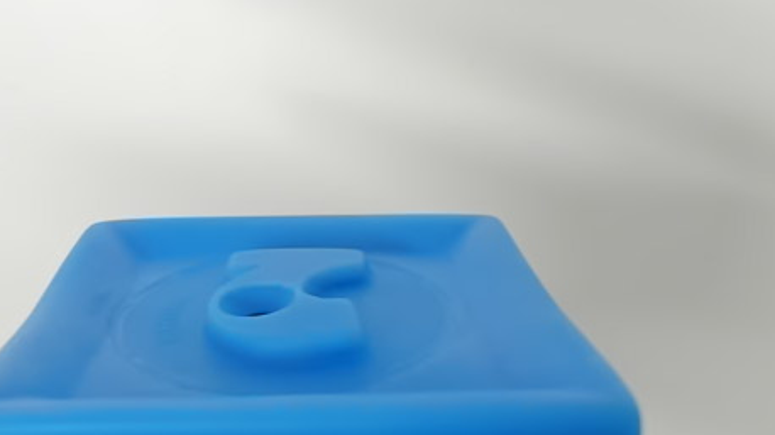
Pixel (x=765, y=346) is 0.00 meters above the work surface.
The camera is 0.25 meters above the work surface.
